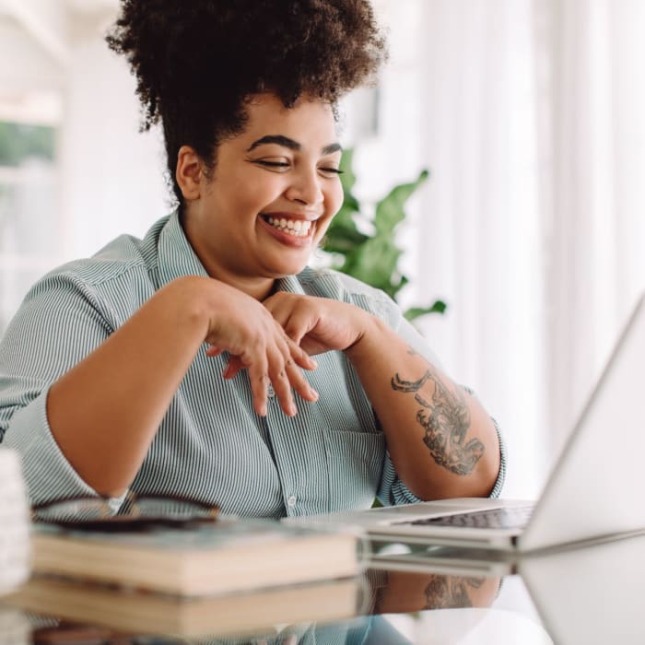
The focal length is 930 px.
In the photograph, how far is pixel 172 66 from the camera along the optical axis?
1.49 m

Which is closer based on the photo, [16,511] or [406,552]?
[16,511]

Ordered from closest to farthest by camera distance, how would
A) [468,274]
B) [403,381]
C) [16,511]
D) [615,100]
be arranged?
1. [16,511]
2. [403,381]
3. [615,100]
4. [468,274]

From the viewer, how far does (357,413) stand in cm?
151

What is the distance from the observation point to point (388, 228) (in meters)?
2.82

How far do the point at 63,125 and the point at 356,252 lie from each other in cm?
317

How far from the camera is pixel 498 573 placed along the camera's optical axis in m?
0.83

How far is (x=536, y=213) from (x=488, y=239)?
0.68 feet

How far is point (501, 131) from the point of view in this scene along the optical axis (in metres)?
3.29

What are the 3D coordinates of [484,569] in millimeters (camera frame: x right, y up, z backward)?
(147, -226, -851)

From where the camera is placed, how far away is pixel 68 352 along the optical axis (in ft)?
4.06

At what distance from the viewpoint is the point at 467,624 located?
666 millimetres

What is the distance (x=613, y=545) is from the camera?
3.32 ft

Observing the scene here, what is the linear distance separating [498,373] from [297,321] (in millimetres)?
2051

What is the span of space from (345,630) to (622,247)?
2.38 metres

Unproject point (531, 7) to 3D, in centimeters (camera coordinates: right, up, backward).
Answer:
(72, 108, -321)

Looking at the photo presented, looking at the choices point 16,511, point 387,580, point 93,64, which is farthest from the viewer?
point 93,64

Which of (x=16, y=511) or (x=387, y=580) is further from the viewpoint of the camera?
(x=387, y=580)

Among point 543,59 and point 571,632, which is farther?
point 543,59

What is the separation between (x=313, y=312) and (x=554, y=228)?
1.92 metres

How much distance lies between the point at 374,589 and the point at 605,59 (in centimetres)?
253

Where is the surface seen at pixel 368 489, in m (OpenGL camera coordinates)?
(0.07, -0.27, -1.51)

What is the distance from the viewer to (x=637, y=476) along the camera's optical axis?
98 centimetres
